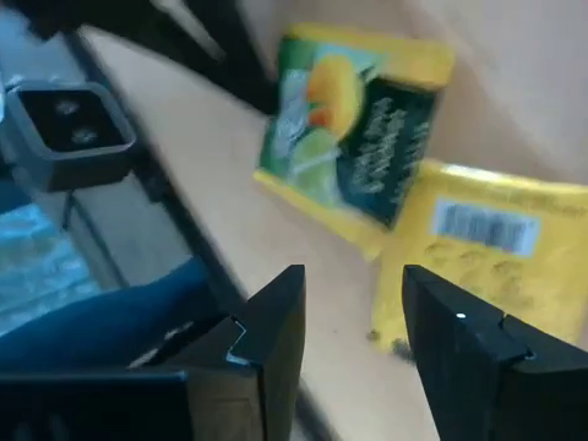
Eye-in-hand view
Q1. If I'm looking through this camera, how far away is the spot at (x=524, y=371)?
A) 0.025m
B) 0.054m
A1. B) 0.054m

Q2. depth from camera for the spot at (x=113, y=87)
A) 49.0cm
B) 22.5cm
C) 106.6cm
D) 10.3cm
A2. B) 22.5cm

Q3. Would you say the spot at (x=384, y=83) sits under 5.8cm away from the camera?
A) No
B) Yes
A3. A) No

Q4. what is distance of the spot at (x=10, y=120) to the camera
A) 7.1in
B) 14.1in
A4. A) 7.1in

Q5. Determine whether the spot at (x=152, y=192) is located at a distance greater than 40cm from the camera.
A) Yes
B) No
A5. B) No

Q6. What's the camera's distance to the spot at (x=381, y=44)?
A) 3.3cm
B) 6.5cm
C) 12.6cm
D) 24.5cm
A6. C) 12.6cm

